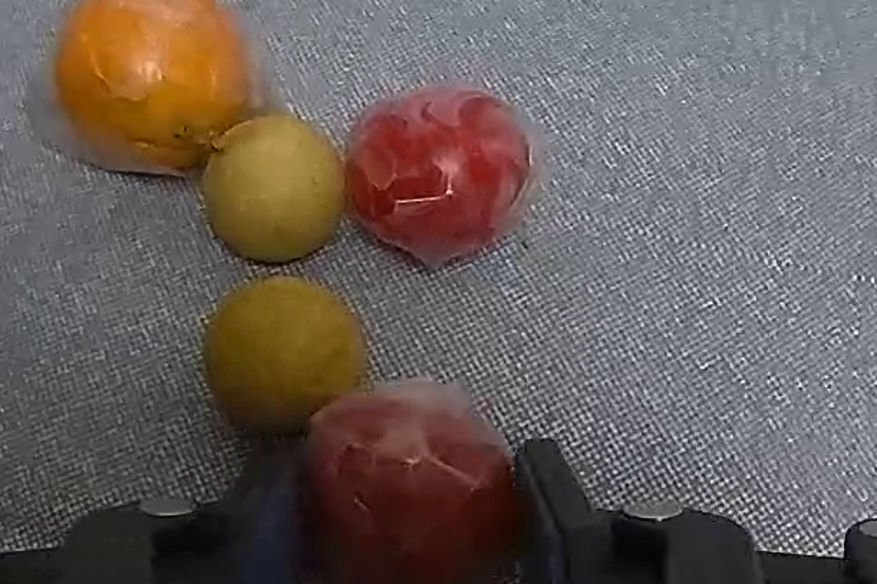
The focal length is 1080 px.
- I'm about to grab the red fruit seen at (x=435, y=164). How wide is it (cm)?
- 3.2cm
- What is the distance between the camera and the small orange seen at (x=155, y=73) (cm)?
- 19.2cm
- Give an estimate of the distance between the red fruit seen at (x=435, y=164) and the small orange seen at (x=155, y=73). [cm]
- 5.5cm
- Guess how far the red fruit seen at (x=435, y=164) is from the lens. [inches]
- 7.2in
